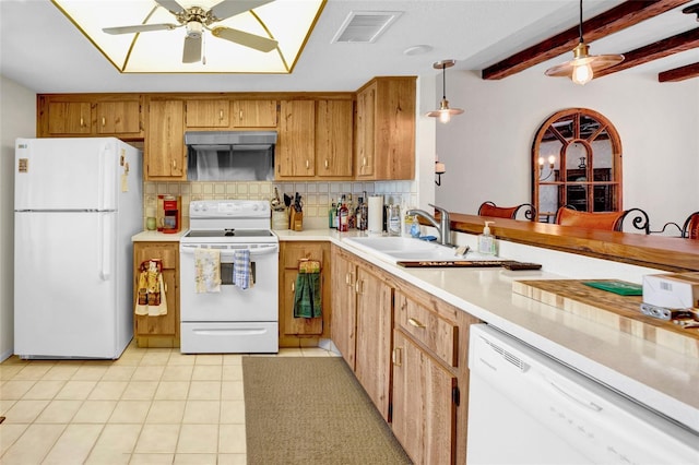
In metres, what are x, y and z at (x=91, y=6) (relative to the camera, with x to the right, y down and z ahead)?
(-1.34, -1.18, 2.61)

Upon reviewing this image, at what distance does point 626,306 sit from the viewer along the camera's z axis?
4.01 feet

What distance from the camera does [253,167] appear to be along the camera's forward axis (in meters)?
4.34

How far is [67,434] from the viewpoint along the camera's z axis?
252cm

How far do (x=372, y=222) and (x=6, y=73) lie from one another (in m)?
2.90

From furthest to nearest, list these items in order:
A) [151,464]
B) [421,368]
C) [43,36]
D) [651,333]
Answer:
[43,36] → [151,464] → [421,368] → [651,333]

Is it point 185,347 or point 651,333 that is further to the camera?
point 185,347

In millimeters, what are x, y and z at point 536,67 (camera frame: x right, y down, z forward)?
(2095, -1851, 5602)

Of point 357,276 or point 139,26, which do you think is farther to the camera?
point 357,276

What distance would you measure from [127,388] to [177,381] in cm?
30

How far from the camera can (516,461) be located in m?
1.14

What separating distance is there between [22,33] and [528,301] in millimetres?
2928

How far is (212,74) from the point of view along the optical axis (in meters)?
3.60

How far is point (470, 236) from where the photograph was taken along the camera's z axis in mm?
2791

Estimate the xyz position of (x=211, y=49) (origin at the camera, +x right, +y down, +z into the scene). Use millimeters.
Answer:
(-952, -1261, 3451)

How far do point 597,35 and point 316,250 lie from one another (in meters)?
2.87

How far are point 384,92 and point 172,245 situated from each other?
2008 millimetres

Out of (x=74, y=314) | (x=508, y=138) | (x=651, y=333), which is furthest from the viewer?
(x=508, y=138)

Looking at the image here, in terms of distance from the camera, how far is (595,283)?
1.54m

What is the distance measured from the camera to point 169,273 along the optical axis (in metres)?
3.89

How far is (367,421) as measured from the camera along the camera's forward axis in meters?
2.68

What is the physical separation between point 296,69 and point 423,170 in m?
1.17

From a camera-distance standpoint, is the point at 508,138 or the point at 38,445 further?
the point at 508,138
